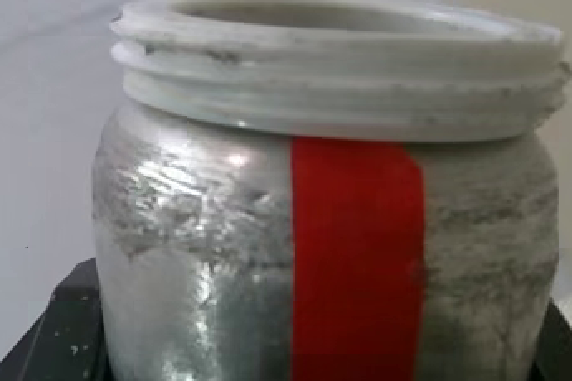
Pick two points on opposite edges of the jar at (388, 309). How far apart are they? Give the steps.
Actual size ≈ 4.2 cm
Edge pixels: (104, 304), (545, 313)
Size in pixels = sqrt((545 - 104)^2 + (313 - 304)^2) = 441 px
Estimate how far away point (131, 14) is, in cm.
6.1
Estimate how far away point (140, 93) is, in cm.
6.1
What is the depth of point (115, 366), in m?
0.06
